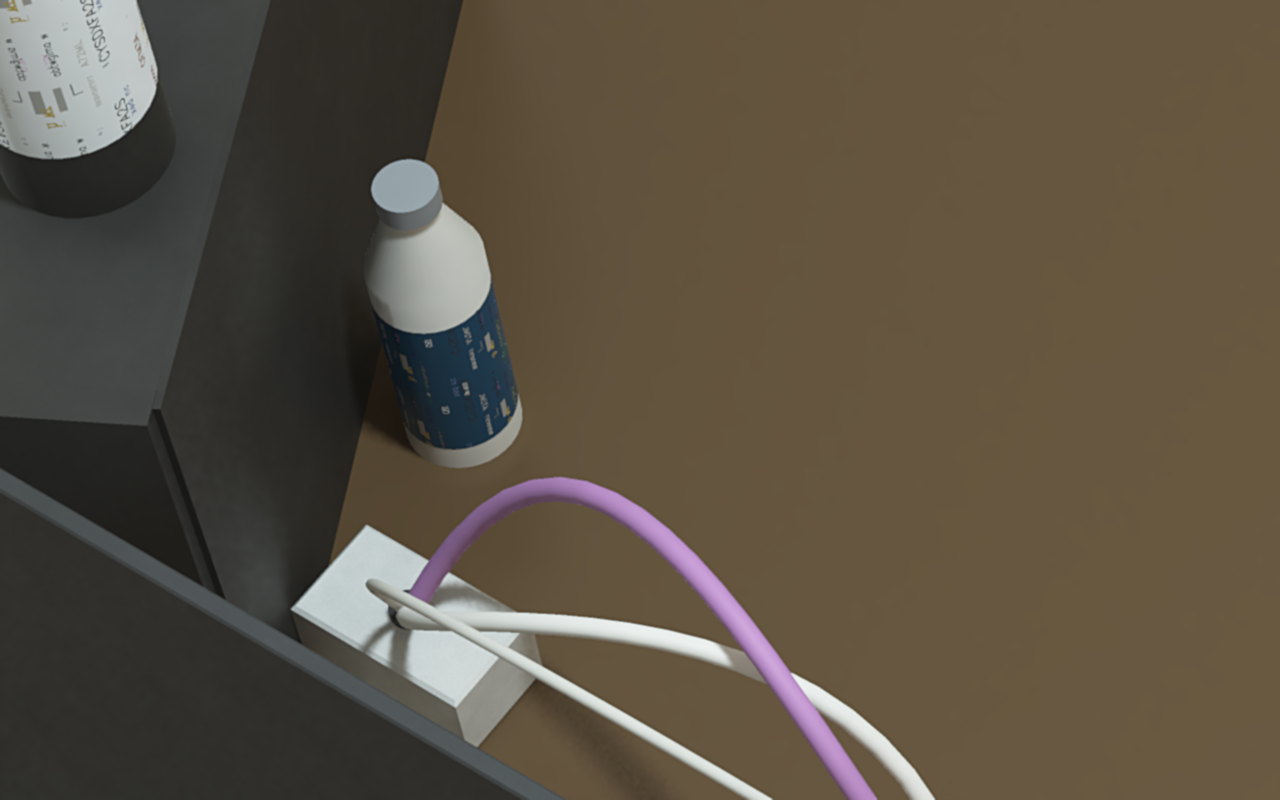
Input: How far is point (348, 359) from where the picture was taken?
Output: 2.13 m.
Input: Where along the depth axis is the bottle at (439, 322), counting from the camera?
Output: 2.05 m.
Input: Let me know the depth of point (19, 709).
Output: 1.77 m.
